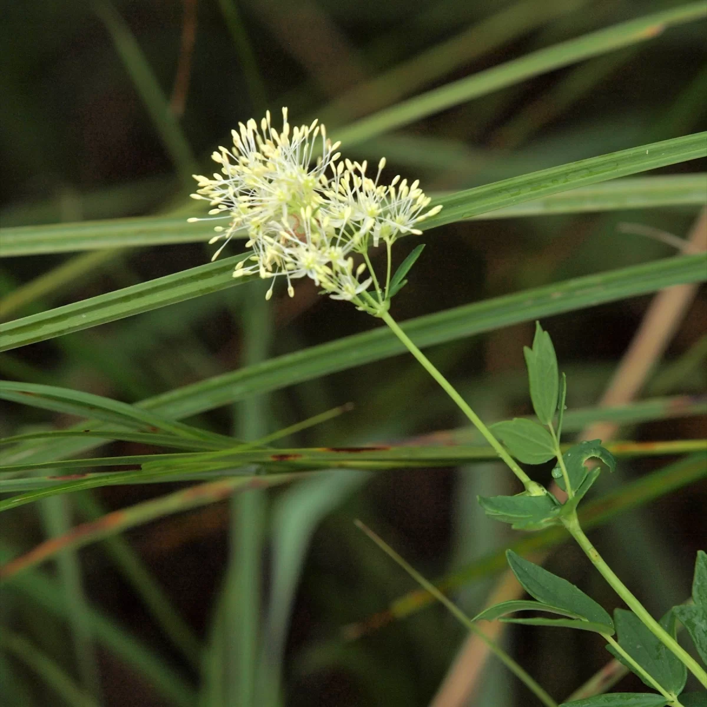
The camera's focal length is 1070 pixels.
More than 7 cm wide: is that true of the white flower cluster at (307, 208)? No
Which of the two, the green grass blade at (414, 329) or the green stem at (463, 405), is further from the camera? green grass blade
